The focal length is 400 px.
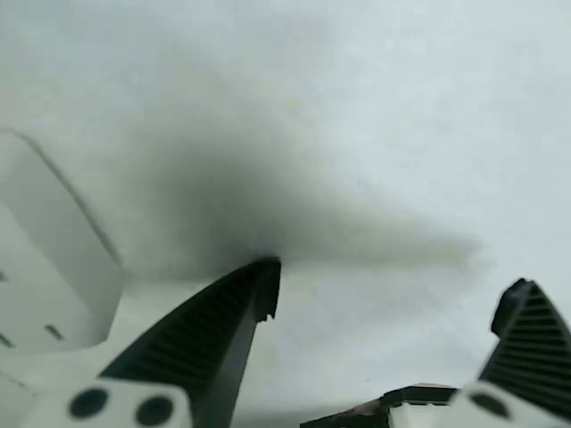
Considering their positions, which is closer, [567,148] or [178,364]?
[178,364]

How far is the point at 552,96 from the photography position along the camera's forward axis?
0.317 feet

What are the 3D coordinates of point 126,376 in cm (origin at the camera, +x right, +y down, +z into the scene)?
(-3.0, 3.3, 7.9)

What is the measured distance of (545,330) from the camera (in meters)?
0.098

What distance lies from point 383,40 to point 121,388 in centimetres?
8.4

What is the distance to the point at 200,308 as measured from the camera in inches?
3.95

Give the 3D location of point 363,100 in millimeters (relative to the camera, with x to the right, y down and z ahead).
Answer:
(19, -25, 94)

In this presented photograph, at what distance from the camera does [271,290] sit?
0.427 ft

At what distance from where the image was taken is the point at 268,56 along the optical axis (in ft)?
0.281

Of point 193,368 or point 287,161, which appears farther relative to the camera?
point 287,161

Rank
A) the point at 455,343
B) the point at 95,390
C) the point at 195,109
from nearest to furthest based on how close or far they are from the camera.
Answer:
1. the point at 95,390
2. the point at 195,109
3. the point at 455,343

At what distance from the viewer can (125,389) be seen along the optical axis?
0.239ft

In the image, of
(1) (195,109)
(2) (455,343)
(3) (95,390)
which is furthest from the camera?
(2) (455,343)

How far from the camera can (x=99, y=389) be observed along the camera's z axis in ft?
0.241

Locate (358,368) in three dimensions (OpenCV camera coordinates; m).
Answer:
(0.042, 0.088, 0.222)

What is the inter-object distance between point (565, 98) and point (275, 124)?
0.070m

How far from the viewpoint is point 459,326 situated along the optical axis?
189 mm

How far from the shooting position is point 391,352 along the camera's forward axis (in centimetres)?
20.8

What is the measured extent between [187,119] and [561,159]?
10.1cm

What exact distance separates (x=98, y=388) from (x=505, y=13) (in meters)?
0.106

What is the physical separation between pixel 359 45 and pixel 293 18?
0.049 ft

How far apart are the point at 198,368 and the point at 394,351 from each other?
150mm

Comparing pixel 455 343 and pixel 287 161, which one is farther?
pixel 455 343
